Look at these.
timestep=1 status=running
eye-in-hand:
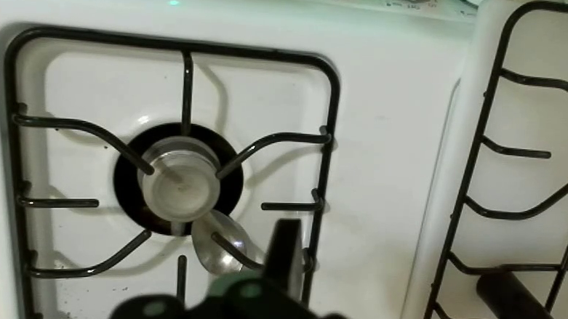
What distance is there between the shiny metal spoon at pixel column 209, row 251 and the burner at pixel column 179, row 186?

61 millimeters

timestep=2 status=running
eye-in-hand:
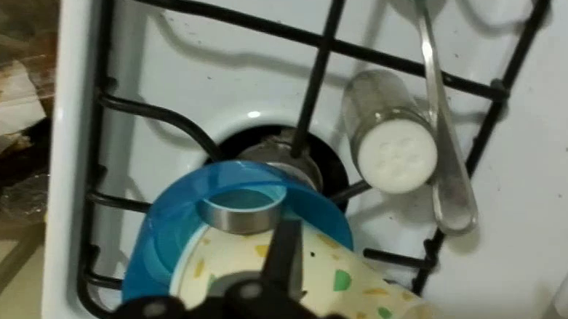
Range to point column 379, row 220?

350 millimeters

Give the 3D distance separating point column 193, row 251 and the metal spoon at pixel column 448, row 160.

139 millimeters

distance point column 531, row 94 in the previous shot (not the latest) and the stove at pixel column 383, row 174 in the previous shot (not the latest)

138 millimeters

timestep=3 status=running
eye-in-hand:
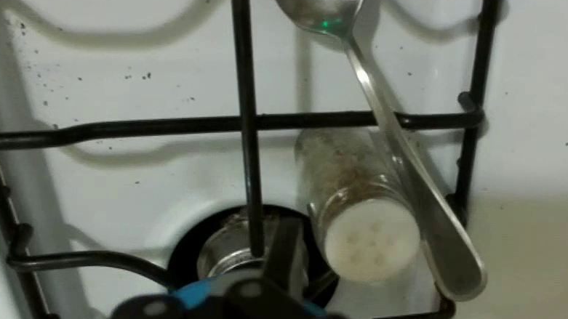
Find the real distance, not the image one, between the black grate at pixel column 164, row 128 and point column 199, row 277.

116 millimeters

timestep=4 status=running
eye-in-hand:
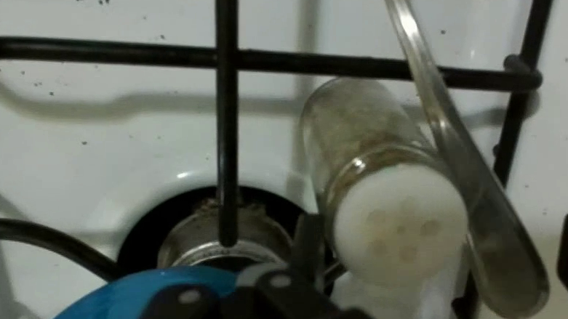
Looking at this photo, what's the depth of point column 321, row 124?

189 millimeters

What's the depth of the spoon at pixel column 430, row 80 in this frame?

161 millimeters

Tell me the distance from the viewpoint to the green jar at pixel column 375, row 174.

138 millimeters

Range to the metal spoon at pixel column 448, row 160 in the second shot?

273 millimeters

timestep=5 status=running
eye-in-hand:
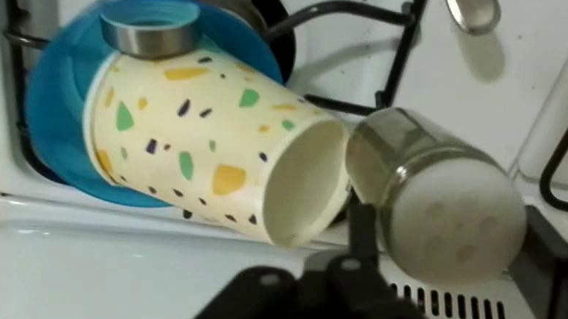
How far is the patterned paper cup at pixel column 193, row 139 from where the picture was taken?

226 millimeters

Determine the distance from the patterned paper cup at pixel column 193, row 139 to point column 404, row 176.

107 millimeters

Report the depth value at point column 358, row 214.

154 millimeters

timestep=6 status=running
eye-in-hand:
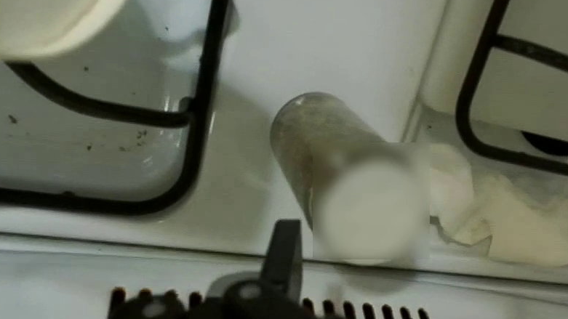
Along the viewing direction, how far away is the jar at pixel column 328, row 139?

191 millimeters

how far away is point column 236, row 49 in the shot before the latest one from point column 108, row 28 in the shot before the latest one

57 millimeters

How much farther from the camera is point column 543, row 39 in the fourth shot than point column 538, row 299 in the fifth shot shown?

60 millimeters

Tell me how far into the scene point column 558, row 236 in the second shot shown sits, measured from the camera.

343 millimeters

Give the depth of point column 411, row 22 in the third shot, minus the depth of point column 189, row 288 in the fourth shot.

143 millimeters

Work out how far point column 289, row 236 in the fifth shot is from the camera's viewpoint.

233 millimeters

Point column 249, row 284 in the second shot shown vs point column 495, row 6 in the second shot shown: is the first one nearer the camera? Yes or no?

yes

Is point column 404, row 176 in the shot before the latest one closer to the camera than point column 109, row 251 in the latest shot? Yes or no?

yes

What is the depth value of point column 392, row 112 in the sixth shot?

264 millimeters

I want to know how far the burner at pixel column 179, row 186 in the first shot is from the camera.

432 millimeters

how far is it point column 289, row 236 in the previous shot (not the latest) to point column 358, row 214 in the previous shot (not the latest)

84 millimeters

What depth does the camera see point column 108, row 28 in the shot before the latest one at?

249 millimeters

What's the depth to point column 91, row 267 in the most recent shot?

256 millimeters

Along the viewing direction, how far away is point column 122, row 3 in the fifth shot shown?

258 millimeters

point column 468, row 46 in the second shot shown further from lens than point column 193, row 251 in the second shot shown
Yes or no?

yes

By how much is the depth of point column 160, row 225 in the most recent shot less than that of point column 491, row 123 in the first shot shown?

162 millimeters

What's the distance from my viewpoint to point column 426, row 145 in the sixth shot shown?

273 millimeters

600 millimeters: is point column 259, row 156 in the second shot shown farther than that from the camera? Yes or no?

no

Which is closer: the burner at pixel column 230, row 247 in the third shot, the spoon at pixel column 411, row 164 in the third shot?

the spoon

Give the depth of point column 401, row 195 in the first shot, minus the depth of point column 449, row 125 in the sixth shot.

193 millimeters

